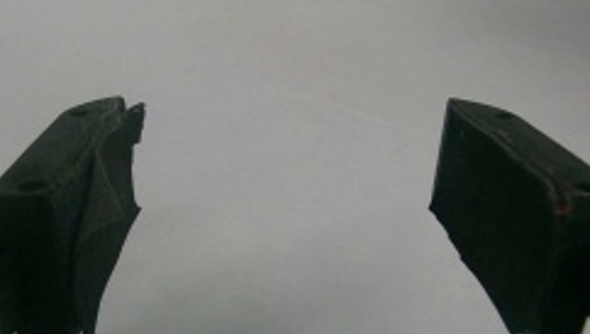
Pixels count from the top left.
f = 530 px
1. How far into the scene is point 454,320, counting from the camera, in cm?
~14.9 cm
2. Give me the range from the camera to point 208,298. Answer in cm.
~13.9 cm
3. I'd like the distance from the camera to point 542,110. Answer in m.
~0.225 m
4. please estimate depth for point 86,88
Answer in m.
~0.186 m
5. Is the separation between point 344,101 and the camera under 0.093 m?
no
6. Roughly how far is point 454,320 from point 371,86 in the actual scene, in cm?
~10.2 cm
